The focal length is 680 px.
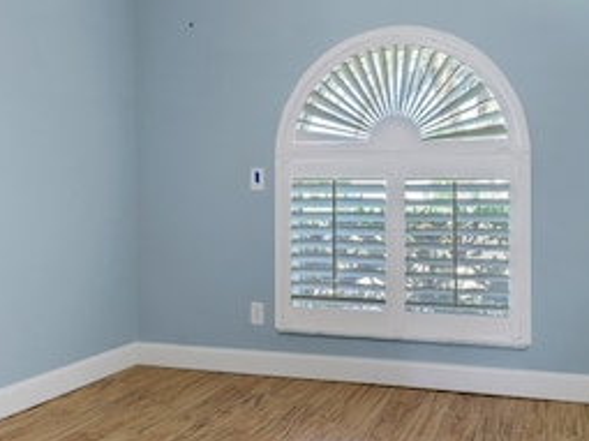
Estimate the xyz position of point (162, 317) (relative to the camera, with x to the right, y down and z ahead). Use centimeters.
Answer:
(-80, 60, 421)

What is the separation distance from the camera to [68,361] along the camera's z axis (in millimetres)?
3696

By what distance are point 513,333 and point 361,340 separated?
0.83m

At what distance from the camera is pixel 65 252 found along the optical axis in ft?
12.1

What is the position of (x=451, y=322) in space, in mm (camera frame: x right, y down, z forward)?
(836, 541, 3563)

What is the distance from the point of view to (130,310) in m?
4.21

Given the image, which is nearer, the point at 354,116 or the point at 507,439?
the point at 507,439

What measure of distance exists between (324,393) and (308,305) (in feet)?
1.69

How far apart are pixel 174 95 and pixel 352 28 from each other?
116cm

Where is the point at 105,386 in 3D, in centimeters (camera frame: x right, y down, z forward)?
(-103, 92, 377)

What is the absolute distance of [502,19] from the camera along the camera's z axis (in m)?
3.45

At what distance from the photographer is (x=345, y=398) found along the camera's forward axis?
351cm

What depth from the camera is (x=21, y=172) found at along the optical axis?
3.41 meters

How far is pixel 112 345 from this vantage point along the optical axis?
13.2ft

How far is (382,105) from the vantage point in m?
3.71

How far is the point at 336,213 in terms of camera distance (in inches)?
150

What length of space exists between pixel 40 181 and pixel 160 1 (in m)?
1.39

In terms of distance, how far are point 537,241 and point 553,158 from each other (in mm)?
427

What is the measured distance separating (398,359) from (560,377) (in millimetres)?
835

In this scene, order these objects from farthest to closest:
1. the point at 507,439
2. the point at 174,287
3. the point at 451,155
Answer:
the point at 174,287 → the point at 451,155 → the point at 507,439

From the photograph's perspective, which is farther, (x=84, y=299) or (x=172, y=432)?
(x=84, y=299)

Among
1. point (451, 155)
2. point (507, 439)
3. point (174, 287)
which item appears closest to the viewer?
point (507, 439)
